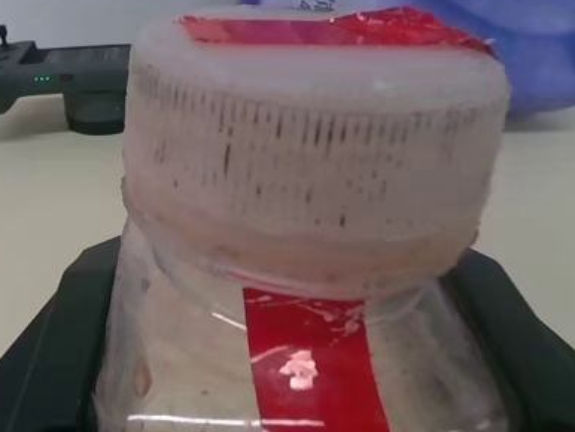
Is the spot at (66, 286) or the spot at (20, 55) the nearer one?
the spot at (66, 286)
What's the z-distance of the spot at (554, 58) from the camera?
42.0 cm
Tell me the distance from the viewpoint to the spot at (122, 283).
6.8 cm
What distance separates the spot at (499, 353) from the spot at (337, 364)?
1.9 cm
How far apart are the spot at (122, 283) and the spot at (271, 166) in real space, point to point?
2.5 cm
